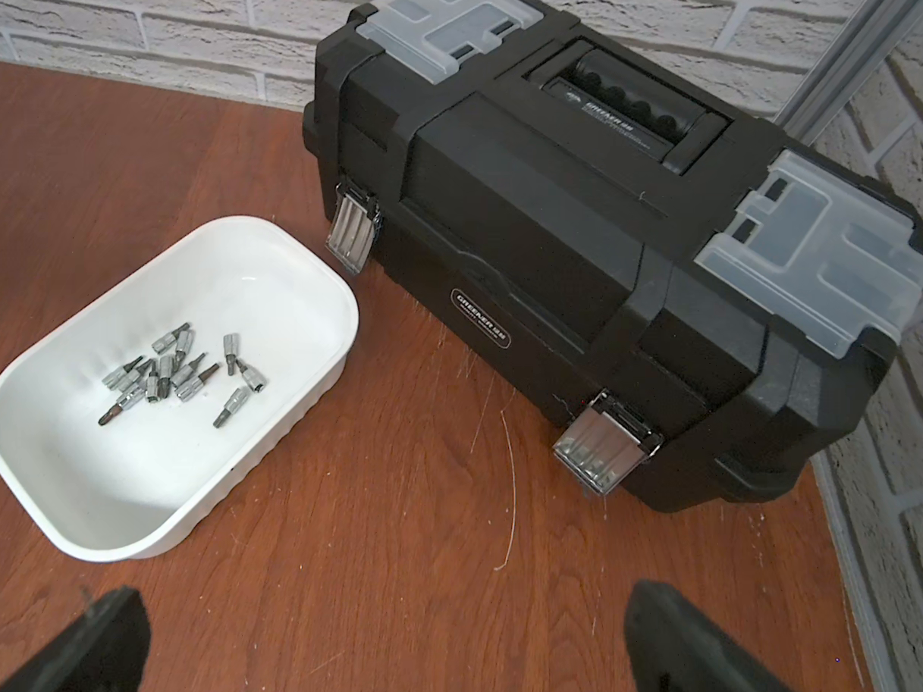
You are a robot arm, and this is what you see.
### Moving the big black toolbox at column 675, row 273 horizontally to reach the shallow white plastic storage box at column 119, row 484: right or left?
left

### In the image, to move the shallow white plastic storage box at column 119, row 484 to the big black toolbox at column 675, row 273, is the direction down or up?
up

